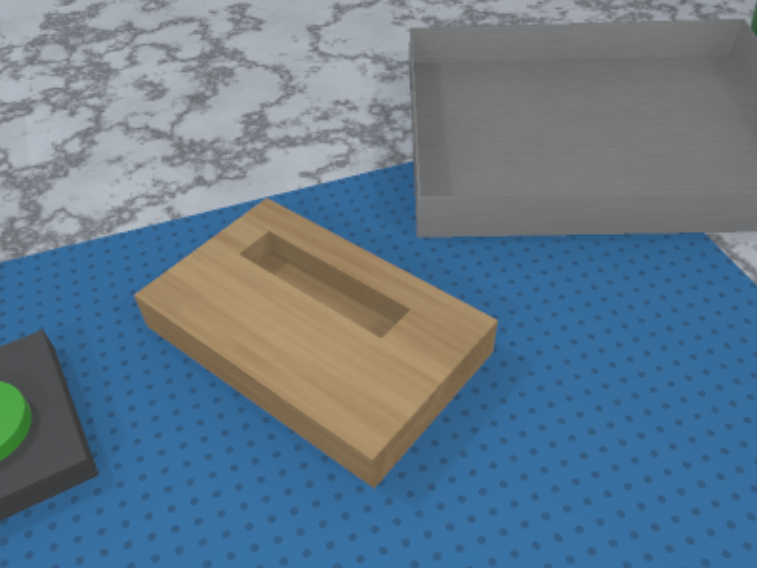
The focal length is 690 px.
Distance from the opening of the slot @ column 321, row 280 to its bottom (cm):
1.5
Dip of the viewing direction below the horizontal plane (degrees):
46
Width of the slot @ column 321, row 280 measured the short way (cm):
2.1
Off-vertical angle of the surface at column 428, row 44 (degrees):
0
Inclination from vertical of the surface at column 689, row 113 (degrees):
90
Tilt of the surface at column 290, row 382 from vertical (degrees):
90
